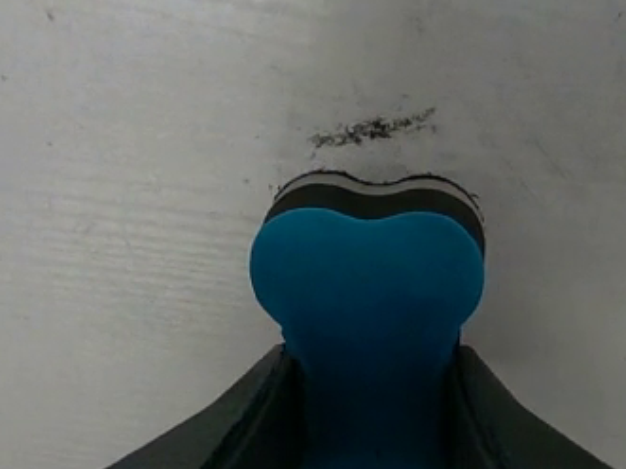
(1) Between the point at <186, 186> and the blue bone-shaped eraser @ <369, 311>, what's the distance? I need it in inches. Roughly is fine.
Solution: approximately 3 inches
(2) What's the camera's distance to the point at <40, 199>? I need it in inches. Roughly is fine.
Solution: approximately 7 inches
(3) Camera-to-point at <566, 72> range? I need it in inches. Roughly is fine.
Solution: approximately 6 inches
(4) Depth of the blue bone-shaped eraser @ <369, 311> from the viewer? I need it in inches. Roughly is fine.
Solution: approximately 5 inches
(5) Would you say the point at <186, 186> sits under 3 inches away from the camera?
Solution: no
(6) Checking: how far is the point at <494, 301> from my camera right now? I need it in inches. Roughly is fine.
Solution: approximately 7 inches
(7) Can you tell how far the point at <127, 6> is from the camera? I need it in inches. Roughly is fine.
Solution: approximately 7 inches
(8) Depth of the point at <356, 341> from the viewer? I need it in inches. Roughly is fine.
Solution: approximately 5 inches
